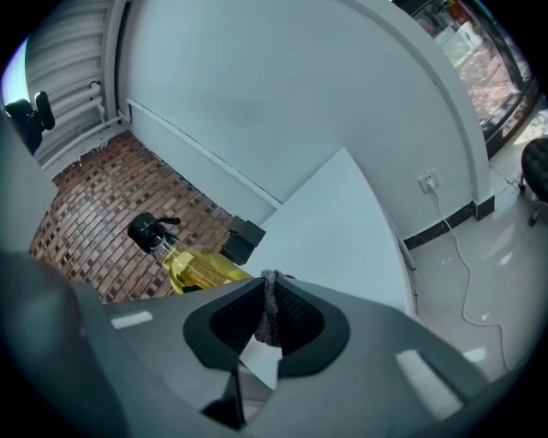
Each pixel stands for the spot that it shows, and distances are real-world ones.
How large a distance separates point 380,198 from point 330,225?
45.7 cm

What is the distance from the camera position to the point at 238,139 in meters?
0.540

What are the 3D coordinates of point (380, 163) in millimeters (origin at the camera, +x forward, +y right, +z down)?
(383, 402, -196)

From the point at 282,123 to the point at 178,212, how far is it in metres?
0.830

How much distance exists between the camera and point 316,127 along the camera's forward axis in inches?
15.76

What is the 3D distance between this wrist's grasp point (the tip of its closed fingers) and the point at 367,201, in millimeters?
167

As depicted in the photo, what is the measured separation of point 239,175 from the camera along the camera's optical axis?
2.186ft

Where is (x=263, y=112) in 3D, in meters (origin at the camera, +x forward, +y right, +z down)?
(0.425, -0.039, -0.405)

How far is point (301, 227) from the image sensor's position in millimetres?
305

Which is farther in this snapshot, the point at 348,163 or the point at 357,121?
the point at 357,121

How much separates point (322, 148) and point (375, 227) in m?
0.424

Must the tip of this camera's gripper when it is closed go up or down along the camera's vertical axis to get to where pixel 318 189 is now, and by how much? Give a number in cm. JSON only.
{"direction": "up", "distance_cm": 13.2}

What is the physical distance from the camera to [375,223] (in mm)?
127

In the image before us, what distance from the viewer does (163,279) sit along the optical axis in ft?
1.826

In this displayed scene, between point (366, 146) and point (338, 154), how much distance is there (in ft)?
0.366

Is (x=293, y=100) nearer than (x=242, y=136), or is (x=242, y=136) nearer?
(x=293, y=100)

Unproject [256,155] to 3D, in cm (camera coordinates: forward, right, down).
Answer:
(56.7, -7.8, -28.4)

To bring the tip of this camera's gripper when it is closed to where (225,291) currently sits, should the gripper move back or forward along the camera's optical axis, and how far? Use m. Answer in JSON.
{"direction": "back", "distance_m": 0.031}

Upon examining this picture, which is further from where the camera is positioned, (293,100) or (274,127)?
(274,127)

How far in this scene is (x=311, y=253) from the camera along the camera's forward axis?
21.0 centimetres

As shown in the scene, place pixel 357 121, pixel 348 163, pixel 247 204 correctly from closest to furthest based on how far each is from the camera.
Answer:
pixel 348 163, pixel 357 121, pixel 247 204

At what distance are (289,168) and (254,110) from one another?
28.2 centimetres

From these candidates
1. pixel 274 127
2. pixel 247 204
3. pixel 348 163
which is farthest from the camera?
pixel 247 204

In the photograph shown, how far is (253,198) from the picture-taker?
756 mm

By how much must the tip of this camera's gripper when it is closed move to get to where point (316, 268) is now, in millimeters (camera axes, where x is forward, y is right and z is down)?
(69, 70, 24)

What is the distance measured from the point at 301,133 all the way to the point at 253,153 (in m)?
0.243

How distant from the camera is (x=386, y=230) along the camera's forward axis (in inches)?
4.31
